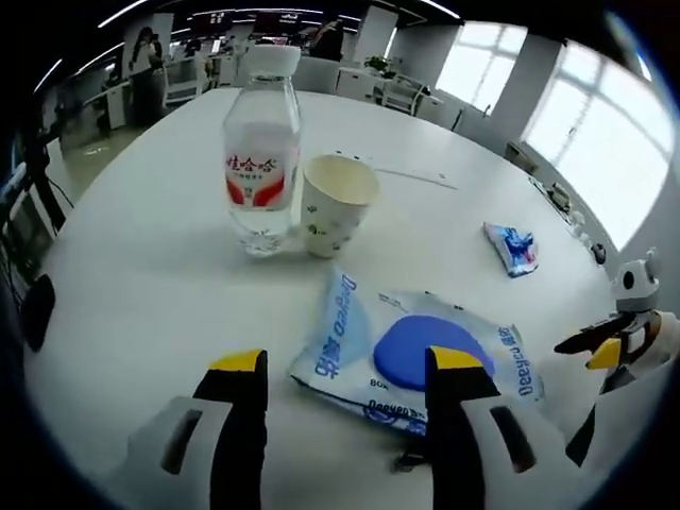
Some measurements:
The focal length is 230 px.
**Question:** Suppose one were moved onto the camera's line of sight to the other, both keeping their distances. Which of the small blue tissue pack seen at (515,244) or the paper cup seen at (341,188) would do the blocking?
**Answer:** The paper cup

**Question:** If you scatter-plot the objects' pixel coordinates on matplotlib's default y-up axes without inverting them, which of the paper cup seen at (341,188) or the blue-and-white wipes packet seen at (336,366) is plotted higher?
**Answer:** The blue-and-white wipes packet

**Question:** Suppose the small blue tissue pack seen at (515,244) gets bumped rightward in the photo. Does that move it toward the centre?
**Answer:** No

**Question:** If I drag the small blue tissue pack seen at (515,244) straight away from the blue-and-white wipes packet seen at (336,366), which way does it move in the image, left or right?
**Answer:** Right

